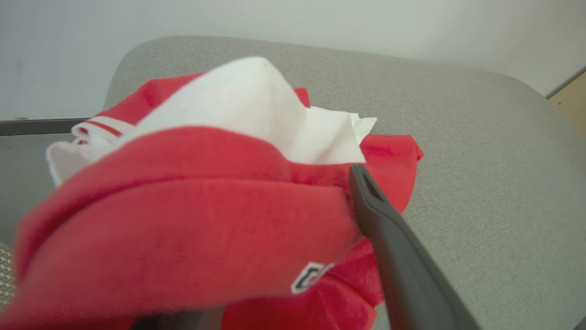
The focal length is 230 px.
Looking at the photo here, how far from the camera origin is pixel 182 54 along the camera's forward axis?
8.40 inches

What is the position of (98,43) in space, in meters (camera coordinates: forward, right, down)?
(0.401, -0.359, -0.224)

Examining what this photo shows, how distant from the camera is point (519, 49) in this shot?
52.5 cm

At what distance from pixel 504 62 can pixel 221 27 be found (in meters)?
0.69

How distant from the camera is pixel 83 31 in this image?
1.243 feet

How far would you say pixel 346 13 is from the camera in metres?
0.42

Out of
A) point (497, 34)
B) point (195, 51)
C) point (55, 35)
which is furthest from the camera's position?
point (497, 34)

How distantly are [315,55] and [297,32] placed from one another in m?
0.23

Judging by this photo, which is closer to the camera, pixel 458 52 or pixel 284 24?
pixel 284 24

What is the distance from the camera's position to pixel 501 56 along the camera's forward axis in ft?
1.77

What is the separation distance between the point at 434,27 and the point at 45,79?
2.666ft

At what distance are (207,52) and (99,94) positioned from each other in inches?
18.26

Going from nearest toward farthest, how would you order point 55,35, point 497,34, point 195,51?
point 195,51 → point 55,35 → point 497,34

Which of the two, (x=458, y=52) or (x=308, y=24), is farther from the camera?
(x=458, y=52)

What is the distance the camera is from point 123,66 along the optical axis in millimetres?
218

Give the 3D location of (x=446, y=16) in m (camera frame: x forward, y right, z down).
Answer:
(0.436, 0.300, -0.292)

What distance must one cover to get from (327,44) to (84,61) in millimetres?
484

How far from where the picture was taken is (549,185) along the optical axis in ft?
0.77

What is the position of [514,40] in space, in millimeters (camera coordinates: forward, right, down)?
(502, 513, -290)

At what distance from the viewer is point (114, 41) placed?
0.40m

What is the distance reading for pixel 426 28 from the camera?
17.96 inches

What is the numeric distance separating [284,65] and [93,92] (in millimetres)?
516
